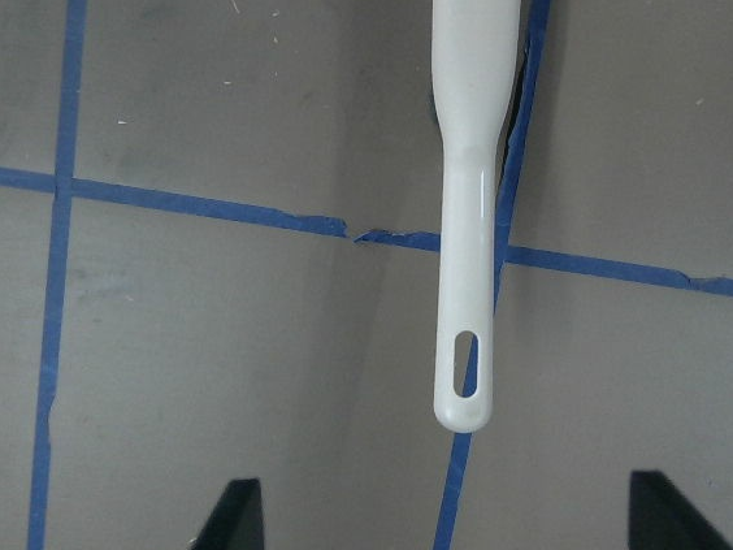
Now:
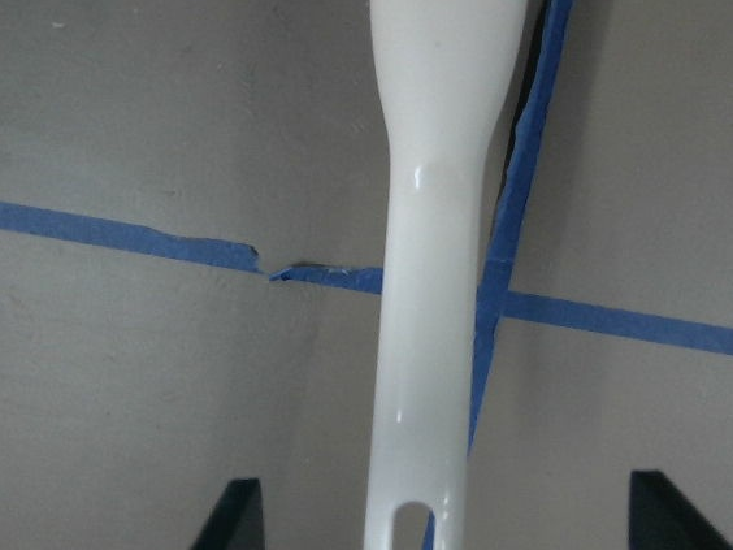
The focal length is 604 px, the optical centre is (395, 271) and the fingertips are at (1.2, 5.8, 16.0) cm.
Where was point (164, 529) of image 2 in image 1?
[272, 427]
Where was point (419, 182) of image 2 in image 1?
[462, 159]
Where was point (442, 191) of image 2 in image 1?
[475, 166]
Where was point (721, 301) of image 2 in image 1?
[643, 247]
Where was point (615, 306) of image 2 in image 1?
[576, 253]
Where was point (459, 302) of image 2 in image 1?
[487, 234]
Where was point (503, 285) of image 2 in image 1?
[504, 241]
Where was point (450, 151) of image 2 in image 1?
[479, 138]
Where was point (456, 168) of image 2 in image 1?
[483, 150]
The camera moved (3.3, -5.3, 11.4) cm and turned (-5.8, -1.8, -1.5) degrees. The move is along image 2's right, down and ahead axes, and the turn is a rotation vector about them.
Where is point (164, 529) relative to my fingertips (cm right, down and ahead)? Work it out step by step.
In image 1: (272, 427)
Lens distortion: small
Without the rotation = (272, 427) rotated by (5.8, 1.8, 1.5) degrees = (291, 360)
Disparity in y = 360 - 529 = -169 px
Pixels from centre = 360 - 271 = 89 px
Depth = (focal length * move down - pixels from centre * move ahead) / disparity = (604 * (-5.3) - 89 * 11.4) / (-169) = (-3201.2 - 1014.6) / (-169) = -4215.8 / (-169) = 24.9 cm
Right of the camera = (x - centre x) * depth / focal length = (164 - 395) * 24.9 / 604 = -9.5 cm
Down from the camera = (y - centre y) * depth / focal length = (529 - 271) * 24.9 / 604 = 10.6 cm
From the fingertips = (right, down, depth) - fingertips = (-9.5, 10.6, 24.9) - (1.2, 5.8, 16.0) = (-10.7, 4.8, 8.9) cm
If I closed now, would that point be between the fingertips? no
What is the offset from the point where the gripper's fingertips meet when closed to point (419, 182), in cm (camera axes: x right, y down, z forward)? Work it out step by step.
In image 1: (462, 159)
Lens distortion: small
Without the rotation = (462, 159) rotated by (5.8, 1.8, 1.5) degrees = (487, 96)
Disparity in y = 96 - 182 = -86 px
Pixels from centre = 96 - 271 = -175 px
Depth = (focal length * move down - pixels from centre * move ahead) / disparity = (604 * (-5.3) - (-175) * 11.4) / (-86) = (-3201.2 - (-1995)) / (-86) = -1206.2 / (-86) = 14.0 cm
Right of the camera = (x - centre x) * depth / focal length = (419 - 395) * 14.0 / 604 = 0.6 cm
Down from the camera = (y - centre y) * depth / focal length = (182 - 271) * 14.0 / 604 = -2.1 cm
From the fingertips = (right, down, depth) - fingertips = (0.6, -2.1, 14.0) - (1.2, 5.8, 16.0) = (-0.6, -7.9, -2.0) cm
If I closed now, would that point be between the fingertips? no
